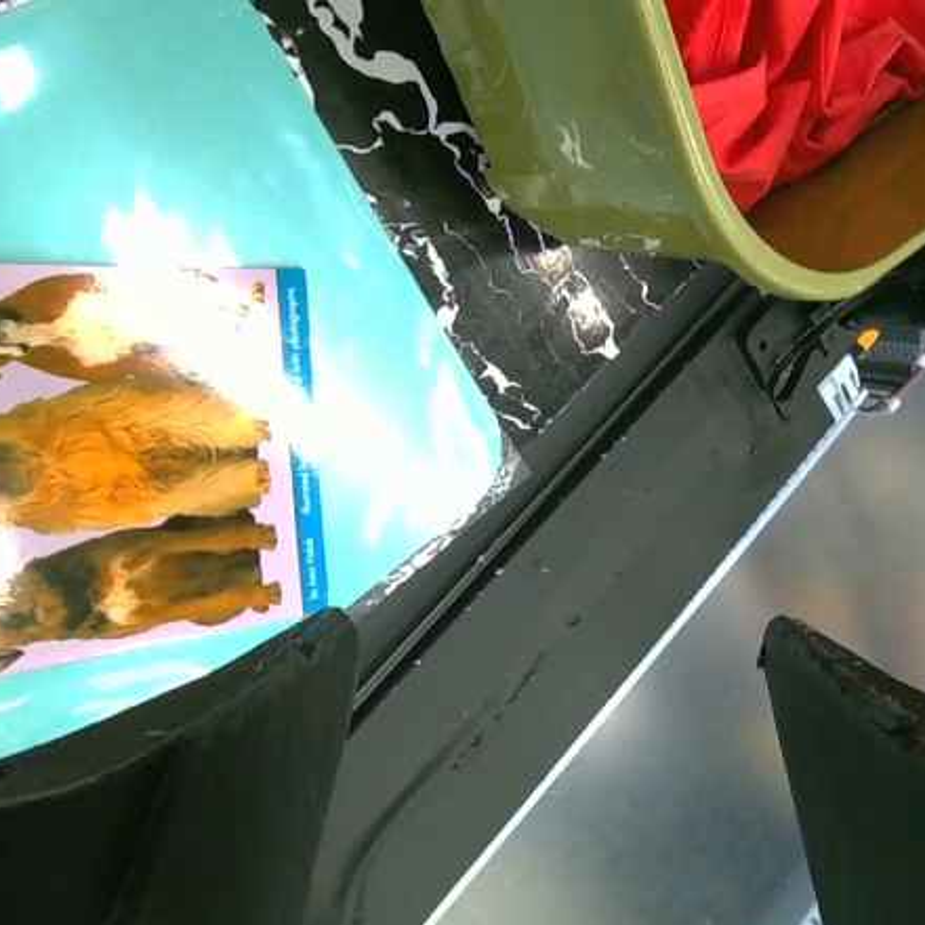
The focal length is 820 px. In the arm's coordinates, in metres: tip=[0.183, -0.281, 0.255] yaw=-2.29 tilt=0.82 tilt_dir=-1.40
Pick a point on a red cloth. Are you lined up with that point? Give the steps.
Red cloth: at (789, 74)
Going straight down, the gripper lands at: (246, 431)
Error right in the picture ≈ 0.212 m
Error up in the picture ≈ 0.150 m
Picture right, in the arm's axes = (cos(yaw), sin(yaw)) = (cos(-2.29), sin(-2.29)) = (-0.659, -0.752)
Picture up, in the arm's axes = (-sin(yaw), cos(yaw)) = (0.752, -0.659)
Move = error right × picture right + error up × picture up = 0.212 × (-0.659, -0.752) + 0.150 × (0.752, -0.659) = (-0.027, -0.258) m
New position = tip + move = (0.183, -0.281) + (-0.027, -0.258) = (0.156, -0.539) m
Distance to move = √((-0.027)² + (-0.258)²) = 0.259 m
Lined up (within 0.02 m)? 0.259 ≥ 0.02, so no
